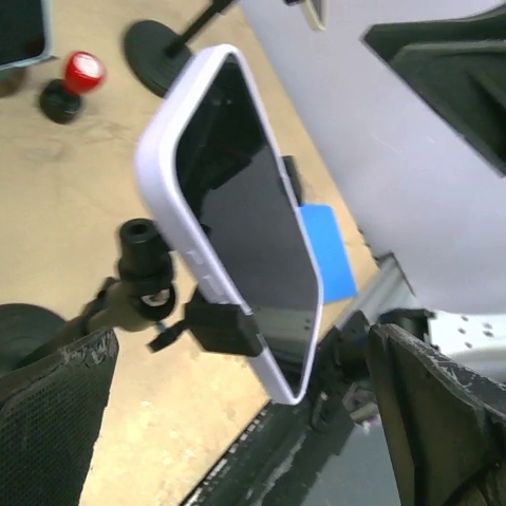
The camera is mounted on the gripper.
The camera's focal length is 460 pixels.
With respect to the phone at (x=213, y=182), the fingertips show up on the right side of the frame.
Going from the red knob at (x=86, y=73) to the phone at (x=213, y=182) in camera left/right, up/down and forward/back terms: 15.5 cm right, 14.7 cm down and 27.5 cm back.
